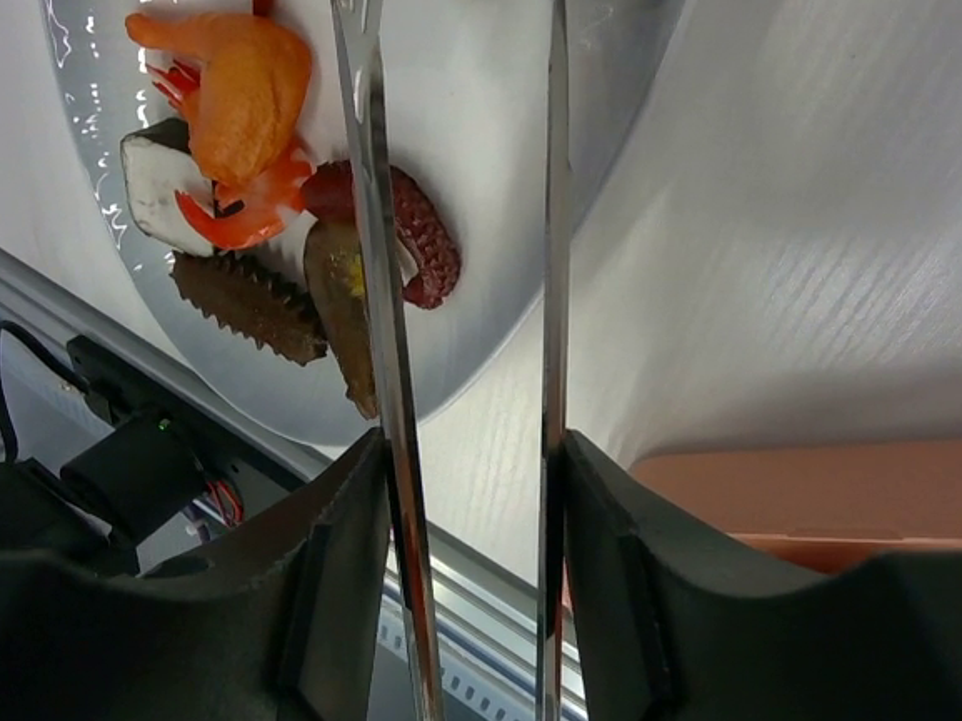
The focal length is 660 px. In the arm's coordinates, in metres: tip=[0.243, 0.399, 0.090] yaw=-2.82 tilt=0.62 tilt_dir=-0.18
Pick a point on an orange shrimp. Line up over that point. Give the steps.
Orange shrimp: at (244, 109)
Where the gripper would land: (606, 300)
Error right in the image ≈ -0.108 m
Error up in the image ≈ 0.053 m
Image right, in the arm's axes = (cos(yaw), sin(yaw)) = (cos(-2.82), sin(-2.82)) = (-0.949, -0.316)
Image up, in the arm's axes = (-sin(yaw), cos(yaw)) = (0.316, -0.949)
Move = error right × image right + error up × image up = -0.108 × (-0.949, -0.316) + 0.053 × (0.316, -0.949) = (0.119, -0.016) m
Target = tip + move = (0.243, 0.399) + (0.119, -0.016) = (0.362, 0.383) m
Length of the move = √(0.119² + (-0.016)²) = 0.120 m
Lined up before the move (within 0.02 m)? 0.120 ≥ 0.02, so no
